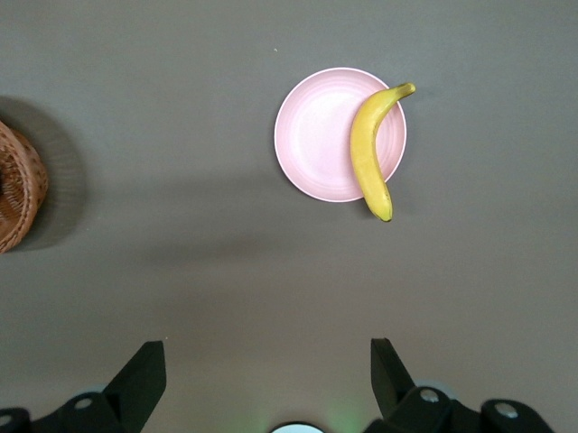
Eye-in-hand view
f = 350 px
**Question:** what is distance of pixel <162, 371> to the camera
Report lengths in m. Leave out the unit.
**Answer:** 0.146

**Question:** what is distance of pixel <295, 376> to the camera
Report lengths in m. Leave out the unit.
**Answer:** 0.653

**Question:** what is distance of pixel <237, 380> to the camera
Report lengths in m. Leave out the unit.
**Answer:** 0.658

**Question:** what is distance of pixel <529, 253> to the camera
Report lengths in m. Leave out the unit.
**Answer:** 0.582

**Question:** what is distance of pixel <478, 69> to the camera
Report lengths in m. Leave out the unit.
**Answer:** 0.513

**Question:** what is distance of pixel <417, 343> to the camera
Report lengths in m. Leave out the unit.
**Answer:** 0.629

